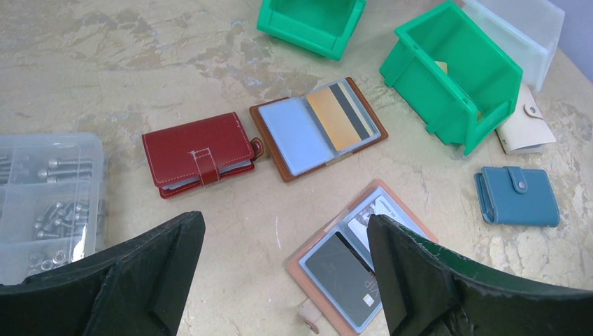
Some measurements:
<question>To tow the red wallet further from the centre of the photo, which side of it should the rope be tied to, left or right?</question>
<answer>left</answer>
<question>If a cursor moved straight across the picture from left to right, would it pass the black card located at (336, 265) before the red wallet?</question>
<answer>no</answer>
